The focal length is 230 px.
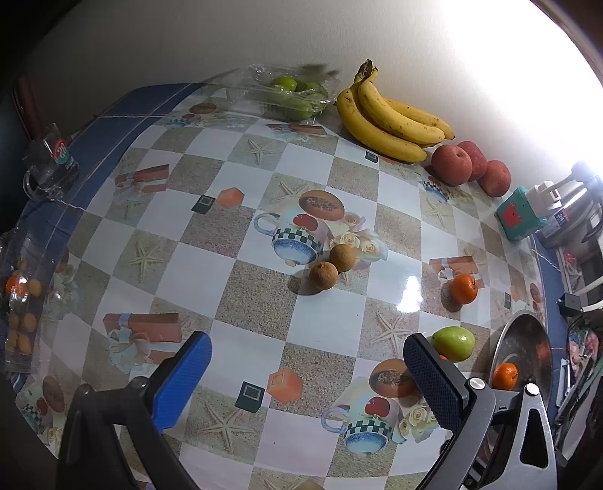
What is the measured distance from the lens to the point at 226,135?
28.8 centimetres

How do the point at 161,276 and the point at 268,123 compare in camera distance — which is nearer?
the point at 161,276

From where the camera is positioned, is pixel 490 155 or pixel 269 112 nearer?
pixel 269 112

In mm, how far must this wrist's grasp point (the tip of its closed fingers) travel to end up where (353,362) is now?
98

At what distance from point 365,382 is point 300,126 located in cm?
36.3

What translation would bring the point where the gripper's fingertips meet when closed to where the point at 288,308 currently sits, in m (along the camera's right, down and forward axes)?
(-0.016, 0.005, 0.079)

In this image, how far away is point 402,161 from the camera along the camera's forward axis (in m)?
0.332

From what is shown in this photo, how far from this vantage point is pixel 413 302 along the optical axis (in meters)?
0.233

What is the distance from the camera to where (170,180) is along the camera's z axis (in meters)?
0.245

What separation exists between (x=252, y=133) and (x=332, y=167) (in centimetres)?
13.1

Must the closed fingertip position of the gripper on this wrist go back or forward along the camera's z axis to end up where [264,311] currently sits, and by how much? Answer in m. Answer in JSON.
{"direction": "forward", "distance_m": 0.074}

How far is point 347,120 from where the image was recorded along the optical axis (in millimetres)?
306

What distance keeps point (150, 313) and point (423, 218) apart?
0.344 metres

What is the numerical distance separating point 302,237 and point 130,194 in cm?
23.5

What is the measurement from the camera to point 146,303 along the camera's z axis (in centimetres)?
18.6

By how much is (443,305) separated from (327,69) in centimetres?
45.6

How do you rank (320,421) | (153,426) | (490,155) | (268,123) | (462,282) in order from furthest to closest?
(490,155), (268,123), (462,282), (320,421), (153,426)

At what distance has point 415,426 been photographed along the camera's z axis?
17.7cm

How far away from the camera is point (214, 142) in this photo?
10.94 inches

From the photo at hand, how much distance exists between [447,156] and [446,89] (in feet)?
0.578

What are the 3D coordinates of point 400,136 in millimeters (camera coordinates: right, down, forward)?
(148, -201, 299)

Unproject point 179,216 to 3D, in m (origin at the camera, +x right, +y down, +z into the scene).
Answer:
(-0.140, -0.054, 0.228)

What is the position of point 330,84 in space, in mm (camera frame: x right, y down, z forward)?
(48, -346, 343)

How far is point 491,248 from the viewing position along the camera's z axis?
0.293 metres

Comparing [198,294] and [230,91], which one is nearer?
[198,294]

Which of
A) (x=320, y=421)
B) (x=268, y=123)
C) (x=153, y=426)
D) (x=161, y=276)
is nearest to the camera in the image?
(x=153, y=426)

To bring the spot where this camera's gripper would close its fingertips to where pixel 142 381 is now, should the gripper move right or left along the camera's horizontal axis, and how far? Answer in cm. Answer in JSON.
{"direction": "left", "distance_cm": 6.0}
